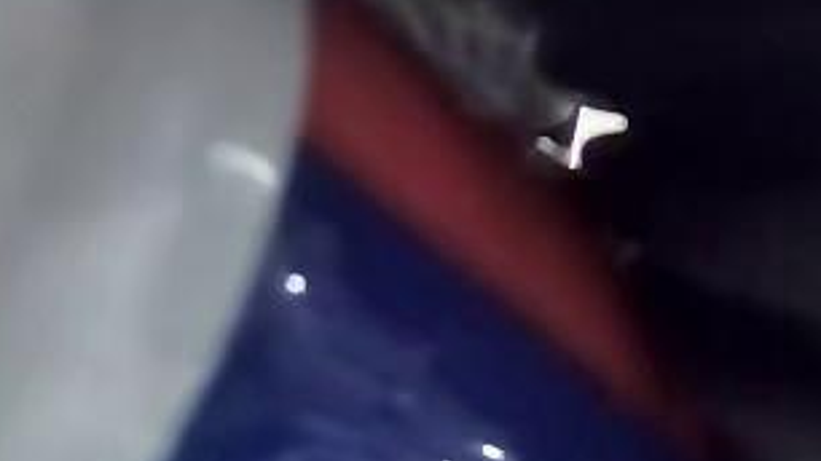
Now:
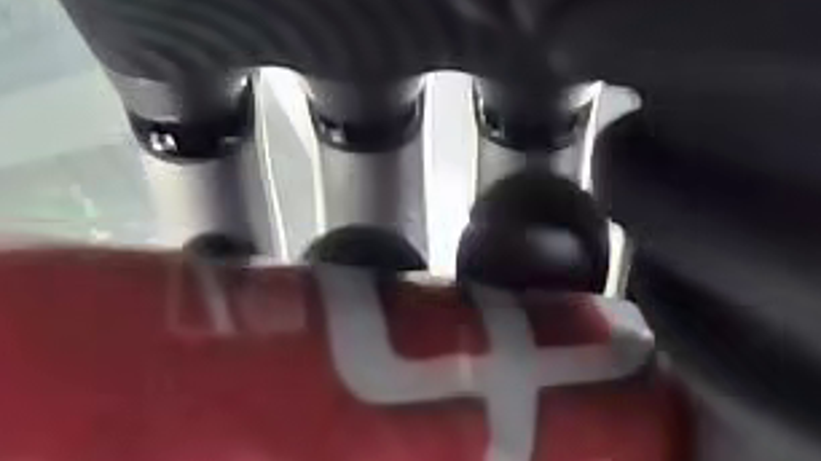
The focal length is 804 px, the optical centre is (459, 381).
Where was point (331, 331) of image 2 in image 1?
moved
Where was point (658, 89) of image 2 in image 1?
on the gripper
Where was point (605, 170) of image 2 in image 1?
on the gripper
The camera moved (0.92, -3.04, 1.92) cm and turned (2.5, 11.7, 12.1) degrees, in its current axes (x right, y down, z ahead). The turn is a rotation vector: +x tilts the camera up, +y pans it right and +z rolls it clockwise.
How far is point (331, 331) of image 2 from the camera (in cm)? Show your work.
Same point in image 1: it moved, so can't triangulate
Depth by eye ≈ 7.0 cm
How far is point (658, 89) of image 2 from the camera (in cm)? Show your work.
Same point in image 1: it moves with the camera, so can't triangulate
Depth by eye ≈ 5.6 cm
